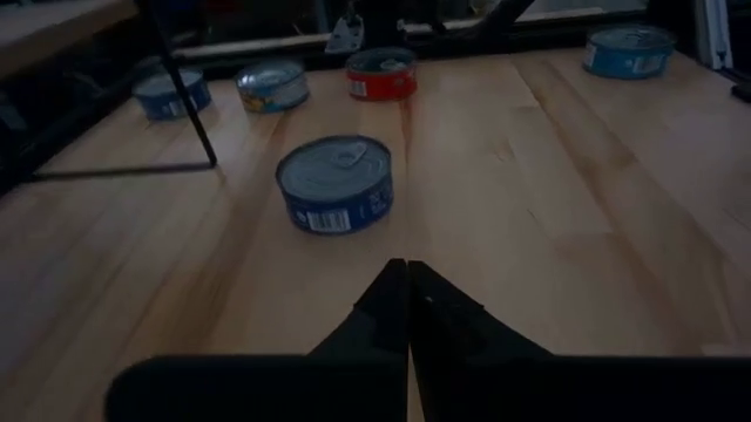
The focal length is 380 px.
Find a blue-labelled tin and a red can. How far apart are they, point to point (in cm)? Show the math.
Blue-labelled tin: pixel (335, 170), depth ≈ 27.3 cm
Red can: pixel (381, 80), depth ≈ 40.9 cm
Difference in the image plane ≈ 11.8 cm
Depth difference = 40.9 − 27.3 = 13.6 cm
Total distance = √(difference in the image plane² + depth difference²) = √(11.8² + 13.6²) = 18.0 cm
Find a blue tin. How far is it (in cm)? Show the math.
Position in the image: (272, 83)
Edge pixels: (239, 94), (306, 79)
Apparent span = √((306 − 239)² + (94 − 79)²) = 69 px
True span ≈ 7.7 cm
Distance = focal length × true span ÷ apparent span = 380 × 7.7 ÷ 69 = 42.4 cm
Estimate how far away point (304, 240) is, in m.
0.266
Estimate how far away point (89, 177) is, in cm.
36.5
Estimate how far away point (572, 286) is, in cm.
21.3
